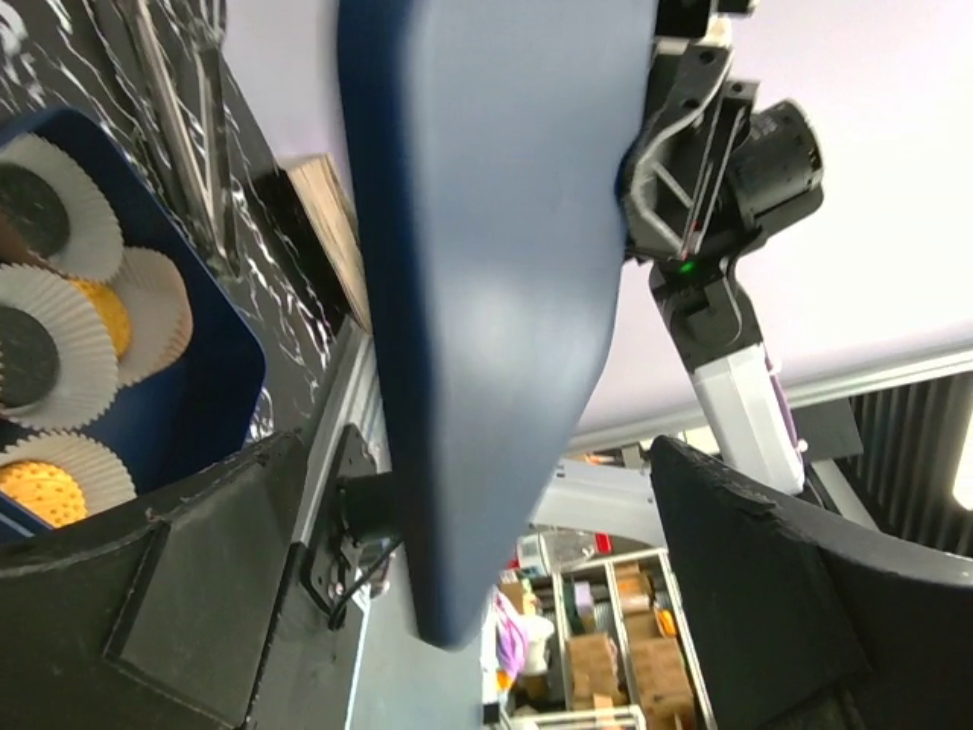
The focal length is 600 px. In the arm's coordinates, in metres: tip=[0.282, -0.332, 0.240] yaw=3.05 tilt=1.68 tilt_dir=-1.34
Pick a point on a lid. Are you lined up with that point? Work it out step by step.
Lid: pixel (487, 274)
Spot straight below the gripper: (481, 447)
Offset right in the picture ≈ -0.046 m
Offset up in the picture ≈ -0.005 m (as if seen from straight overhead; perspective puts the point's pixel above the landing spot)
Picture right, in the arm's axes = (cos(yaw), sin(yaw)) = (cos(3.05), sin(3.05)) = (-0.996, 0.091)
Picture up, in the arm's axes = (-sin(yaw), cos(yaw)) = (-0.091, -0.996)
Move = offset right · picture right + offset up · picture up = -0.046 · (-0.996, 0.091) + (-0.005) · (-0.091, -0.996) = (0.046, 0.001) m
New position = tip + move = (0.282, -0.332) + (0.046, 0.001) = (0.328, -0.331) m
Length of the move = √(0.046² + 0.001²) = 0.046 m
Lined up (within 0.02 m)? 0.046 ≥ 0.02, so no
